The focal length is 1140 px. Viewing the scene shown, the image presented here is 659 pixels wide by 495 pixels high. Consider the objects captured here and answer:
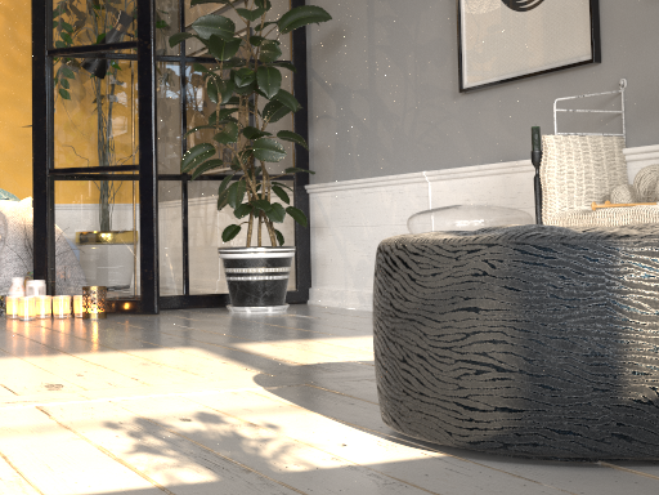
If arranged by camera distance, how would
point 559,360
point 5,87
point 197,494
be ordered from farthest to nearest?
point 5,87, point 559,360, point 197,494

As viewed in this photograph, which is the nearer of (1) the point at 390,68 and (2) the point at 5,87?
(1) the point at 390,68

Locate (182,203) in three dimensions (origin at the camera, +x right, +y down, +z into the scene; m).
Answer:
(-0.72, -0.22, 5.50)

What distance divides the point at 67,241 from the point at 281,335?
63.6 inches

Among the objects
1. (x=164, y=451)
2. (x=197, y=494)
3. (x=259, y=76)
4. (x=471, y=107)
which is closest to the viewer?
(x=197, y=494)

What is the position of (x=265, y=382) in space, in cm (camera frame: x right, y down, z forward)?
(-15, 31, 270)

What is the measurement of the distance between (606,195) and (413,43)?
1.39m

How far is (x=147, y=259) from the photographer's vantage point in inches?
197

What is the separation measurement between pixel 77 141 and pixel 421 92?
5.19 feet

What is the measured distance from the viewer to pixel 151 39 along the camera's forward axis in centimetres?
497

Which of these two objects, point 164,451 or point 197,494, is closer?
point 197,494

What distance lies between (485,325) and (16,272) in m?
4.14

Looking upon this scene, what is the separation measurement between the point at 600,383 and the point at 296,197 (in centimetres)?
416

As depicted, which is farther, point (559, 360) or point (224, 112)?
point (224, 112)

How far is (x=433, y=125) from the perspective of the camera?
15.4 ft

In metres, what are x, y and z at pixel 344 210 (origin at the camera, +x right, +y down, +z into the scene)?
(0.07, -0.18, 5.44)

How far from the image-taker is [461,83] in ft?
14.6

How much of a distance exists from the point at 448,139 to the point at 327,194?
3.70ft

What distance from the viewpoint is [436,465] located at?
1.73 metres

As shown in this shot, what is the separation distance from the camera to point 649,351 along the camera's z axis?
1.65 m

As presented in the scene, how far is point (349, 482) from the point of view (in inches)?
63.4

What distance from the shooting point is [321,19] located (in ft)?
16.5

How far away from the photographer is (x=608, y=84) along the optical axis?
3.72 m
